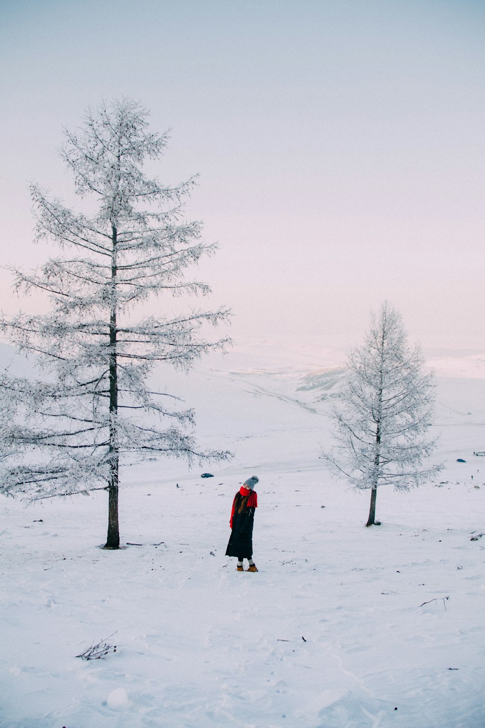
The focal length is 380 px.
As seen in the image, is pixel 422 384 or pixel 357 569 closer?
pixel 357 569

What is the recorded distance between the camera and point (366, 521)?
15.5 m

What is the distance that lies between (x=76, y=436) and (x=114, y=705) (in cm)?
836

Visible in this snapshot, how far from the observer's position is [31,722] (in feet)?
10.3

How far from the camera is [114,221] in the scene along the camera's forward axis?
9.88 meters

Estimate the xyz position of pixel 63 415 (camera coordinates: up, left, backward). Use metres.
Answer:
(-1.27, 4.42, -9.27)

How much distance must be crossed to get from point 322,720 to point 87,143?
11775mm

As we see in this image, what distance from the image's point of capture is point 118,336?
33.3 ft

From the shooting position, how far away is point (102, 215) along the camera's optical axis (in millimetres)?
9711

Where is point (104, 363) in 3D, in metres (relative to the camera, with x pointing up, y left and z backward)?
(0.01, 3.44, -9.38)

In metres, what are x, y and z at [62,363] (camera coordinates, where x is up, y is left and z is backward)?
(0.01, 4.28, -8.95)

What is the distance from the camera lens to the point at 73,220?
371 inches

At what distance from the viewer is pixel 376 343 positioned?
50.5 feet

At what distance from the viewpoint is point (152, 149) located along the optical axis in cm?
1008

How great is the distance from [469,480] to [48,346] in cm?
2690

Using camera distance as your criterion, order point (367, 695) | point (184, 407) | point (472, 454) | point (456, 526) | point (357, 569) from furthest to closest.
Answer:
point (184, 407) → point (472, 454) → point (456, 526) → point (357, 569) → point (367, 695)

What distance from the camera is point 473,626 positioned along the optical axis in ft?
16.3

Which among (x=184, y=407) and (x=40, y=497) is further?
(x=184, y=407)

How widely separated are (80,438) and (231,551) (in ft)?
17.0

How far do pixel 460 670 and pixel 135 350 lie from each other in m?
8.76

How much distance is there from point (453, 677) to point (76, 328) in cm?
916

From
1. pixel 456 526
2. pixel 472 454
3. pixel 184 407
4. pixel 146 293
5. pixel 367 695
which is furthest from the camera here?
pixel 184 407

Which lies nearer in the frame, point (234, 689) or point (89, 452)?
point (234, 689)
